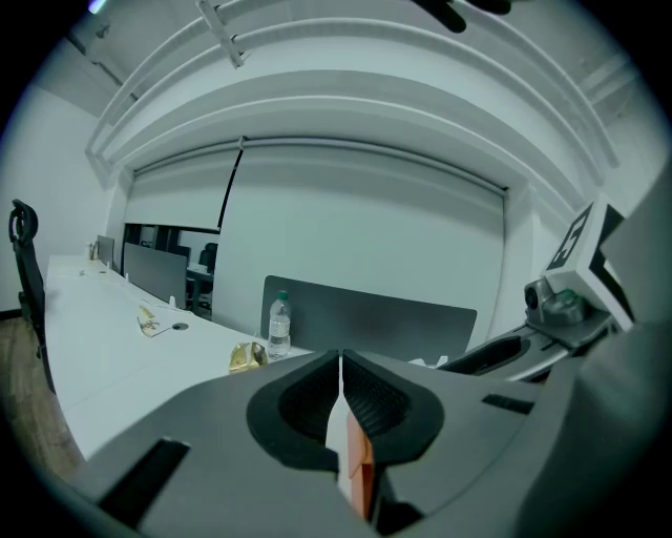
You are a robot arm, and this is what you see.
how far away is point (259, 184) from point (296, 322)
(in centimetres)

Roughly 77.5 centimetres in a straight line.

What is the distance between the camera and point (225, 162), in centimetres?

That's 78.9 centimetres.

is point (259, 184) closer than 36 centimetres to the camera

no

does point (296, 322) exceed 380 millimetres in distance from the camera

yes

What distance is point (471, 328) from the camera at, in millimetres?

491 millimetres.

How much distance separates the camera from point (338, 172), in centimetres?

I'd say 75.5 centimetres.

